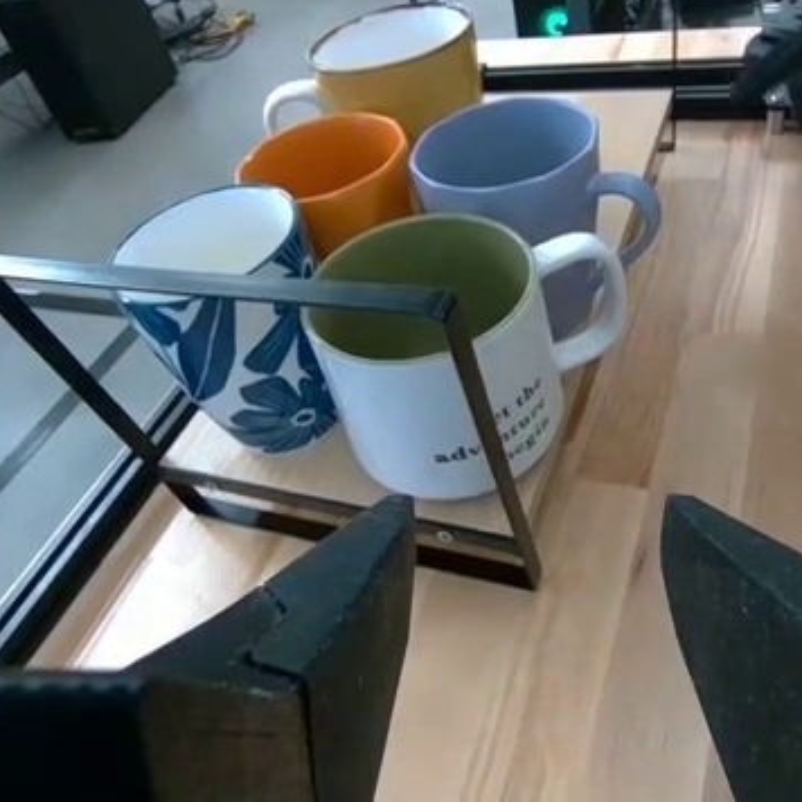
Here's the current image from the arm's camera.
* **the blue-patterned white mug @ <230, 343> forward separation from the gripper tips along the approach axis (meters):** 0.183
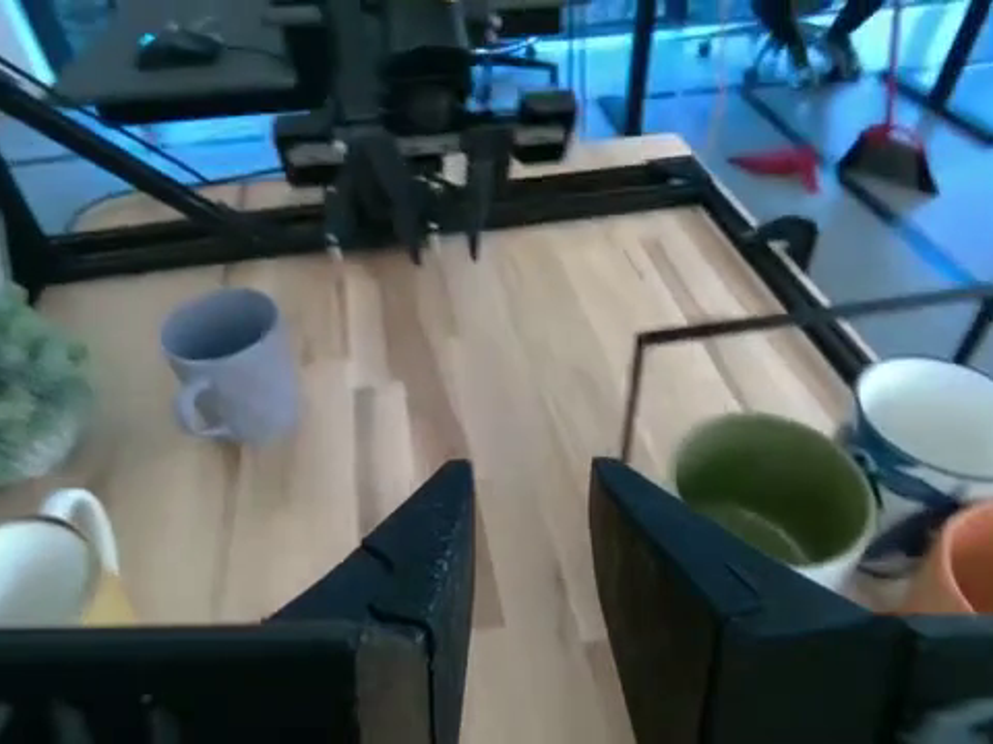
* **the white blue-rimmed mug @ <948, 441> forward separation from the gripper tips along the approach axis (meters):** 0.194
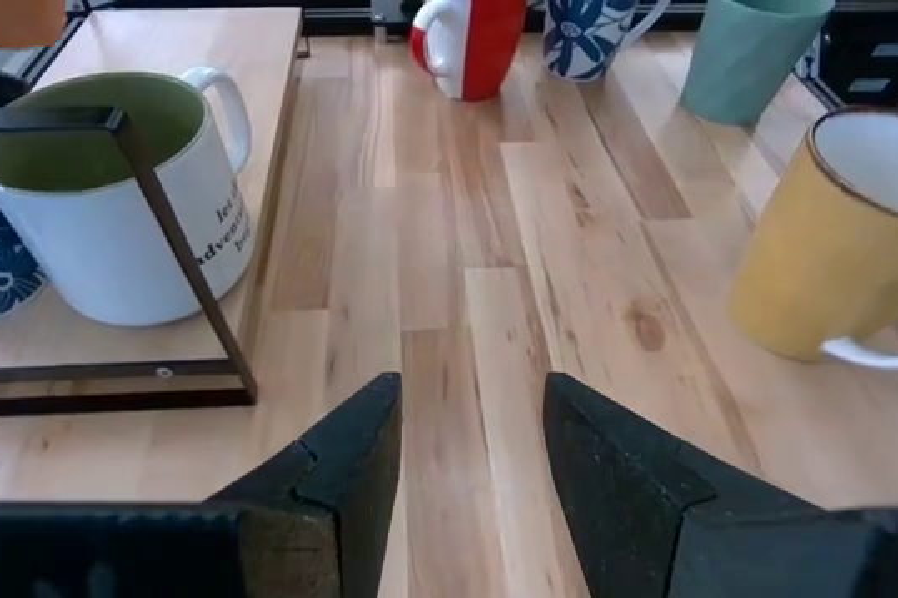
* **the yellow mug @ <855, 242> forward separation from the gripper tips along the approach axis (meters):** 0.147
